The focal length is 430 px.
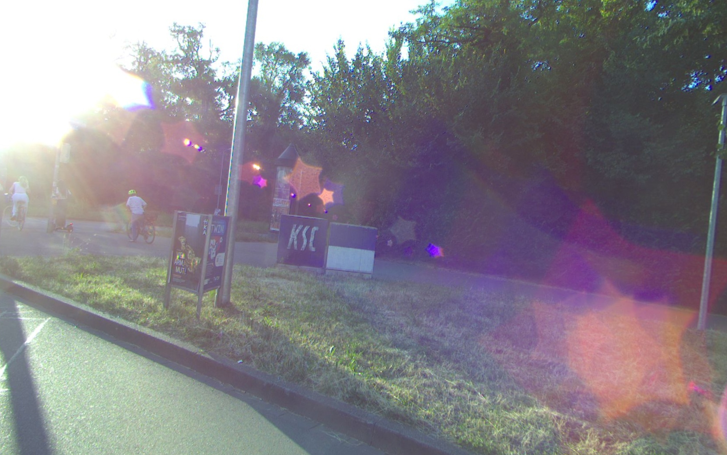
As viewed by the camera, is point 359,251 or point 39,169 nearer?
point 359,251

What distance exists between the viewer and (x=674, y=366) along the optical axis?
544 cm

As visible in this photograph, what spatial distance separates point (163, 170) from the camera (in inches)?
1622

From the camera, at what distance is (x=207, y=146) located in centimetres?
4728

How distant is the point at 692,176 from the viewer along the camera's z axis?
1213 cm

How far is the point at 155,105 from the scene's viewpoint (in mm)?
43422

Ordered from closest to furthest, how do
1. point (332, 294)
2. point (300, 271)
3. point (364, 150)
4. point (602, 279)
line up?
point (332, 294)
point (300, 271)
point (602, 279)
point (364, 150)

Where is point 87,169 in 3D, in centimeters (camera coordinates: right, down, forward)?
(-2810, -569, 4403)

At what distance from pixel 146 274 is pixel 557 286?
12797mm

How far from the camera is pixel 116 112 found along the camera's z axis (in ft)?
119

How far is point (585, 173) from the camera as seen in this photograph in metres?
14.8

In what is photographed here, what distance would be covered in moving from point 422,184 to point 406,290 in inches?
340

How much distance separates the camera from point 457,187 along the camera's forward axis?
52.8 feet

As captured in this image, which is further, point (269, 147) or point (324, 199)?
point (324, 199)

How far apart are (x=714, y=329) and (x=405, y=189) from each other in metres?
10.5

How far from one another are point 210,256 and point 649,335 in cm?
667

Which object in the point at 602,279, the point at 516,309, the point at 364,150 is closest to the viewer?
the point at 516,309

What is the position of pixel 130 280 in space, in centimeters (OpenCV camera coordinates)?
(-377, 82, 698)

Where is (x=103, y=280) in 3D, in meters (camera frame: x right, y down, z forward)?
(-4.19, 0.83, 6.95)

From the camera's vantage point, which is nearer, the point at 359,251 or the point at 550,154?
the point at 359,251

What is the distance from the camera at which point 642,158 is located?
12.9m

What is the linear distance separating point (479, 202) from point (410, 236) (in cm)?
324

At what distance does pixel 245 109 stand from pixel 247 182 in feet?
158
